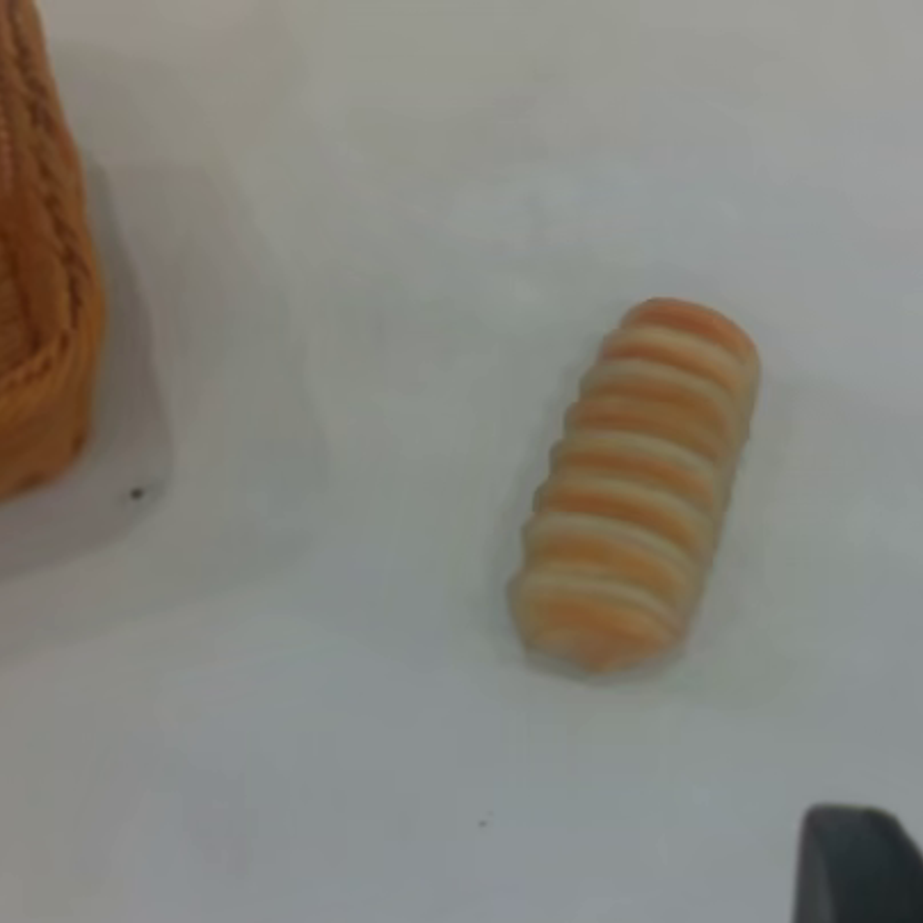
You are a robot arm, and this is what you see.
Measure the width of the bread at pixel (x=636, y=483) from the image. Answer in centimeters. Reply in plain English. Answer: The span of the bread at pixel (x=636, y=483) from edge to edge is 6.3 cm.
